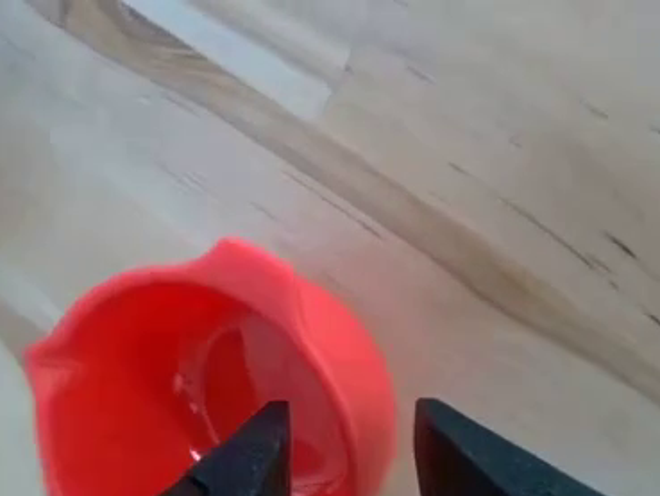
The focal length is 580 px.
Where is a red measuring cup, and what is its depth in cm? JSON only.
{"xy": [199, 339], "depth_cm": 15.1}
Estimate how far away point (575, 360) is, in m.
0.127
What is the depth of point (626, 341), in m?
0.122
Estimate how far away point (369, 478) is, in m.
0.109
